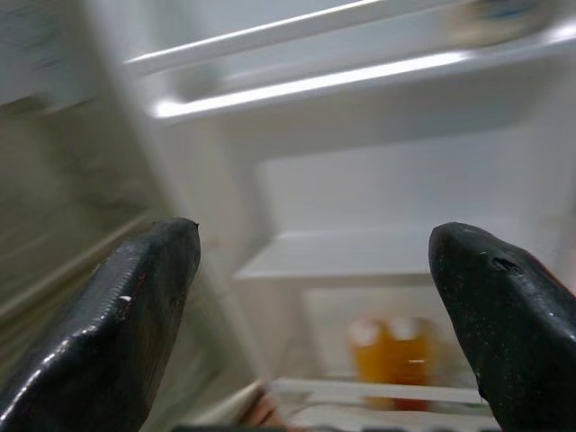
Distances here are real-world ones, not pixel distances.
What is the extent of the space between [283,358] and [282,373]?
25mm

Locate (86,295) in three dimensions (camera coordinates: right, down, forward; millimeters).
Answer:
(-35, 14, 62)

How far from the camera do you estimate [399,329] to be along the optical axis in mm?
502

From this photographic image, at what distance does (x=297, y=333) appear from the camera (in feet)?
1.921

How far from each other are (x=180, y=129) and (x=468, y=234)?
341mm

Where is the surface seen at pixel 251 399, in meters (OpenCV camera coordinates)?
(-0.078, 0.377, 0.745)

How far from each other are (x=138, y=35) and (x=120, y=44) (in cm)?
2.3

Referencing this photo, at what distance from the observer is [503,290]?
0.223ft

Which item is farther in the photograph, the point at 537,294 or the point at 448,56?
the point at 448,56

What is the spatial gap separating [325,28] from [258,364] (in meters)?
0.456

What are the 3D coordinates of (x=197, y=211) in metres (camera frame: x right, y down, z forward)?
(-0.104, -0.006, 0.411)

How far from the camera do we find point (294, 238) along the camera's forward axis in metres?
0.465

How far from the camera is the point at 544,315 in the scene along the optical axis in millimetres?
60

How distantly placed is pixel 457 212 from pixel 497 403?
357 mm

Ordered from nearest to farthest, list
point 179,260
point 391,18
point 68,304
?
point 68,304
point 179,260
point 391,18

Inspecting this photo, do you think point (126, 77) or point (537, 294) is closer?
point (537, 294)

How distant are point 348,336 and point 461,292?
0.506 metres

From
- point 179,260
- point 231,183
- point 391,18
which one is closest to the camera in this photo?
point 179,260

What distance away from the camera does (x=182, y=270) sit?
0.088 metres

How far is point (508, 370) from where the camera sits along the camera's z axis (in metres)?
0.067

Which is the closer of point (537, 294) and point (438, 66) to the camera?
point (537, 294)

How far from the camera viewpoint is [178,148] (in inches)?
14.63

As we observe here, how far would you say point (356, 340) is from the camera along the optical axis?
1.773 ft
